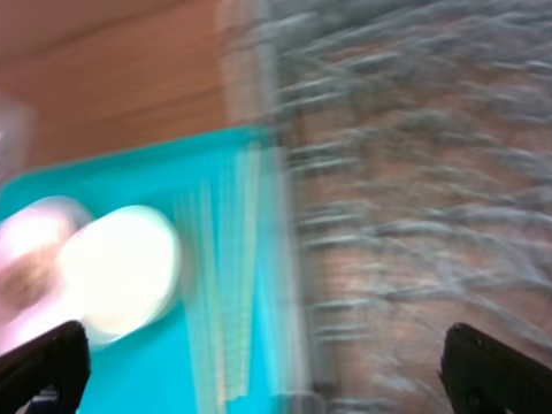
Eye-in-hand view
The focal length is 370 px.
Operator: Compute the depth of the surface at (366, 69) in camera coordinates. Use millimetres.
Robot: 371 millimetres
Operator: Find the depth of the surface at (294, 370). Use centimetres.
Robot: 31.2 centimetres
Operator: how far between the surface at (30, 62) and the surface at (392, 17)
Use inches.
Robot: 23.0 inches
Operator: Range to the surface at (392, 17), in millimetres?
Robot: 375 millimetres
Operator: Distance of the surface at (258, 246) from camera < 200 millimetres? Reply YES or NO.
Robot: NO
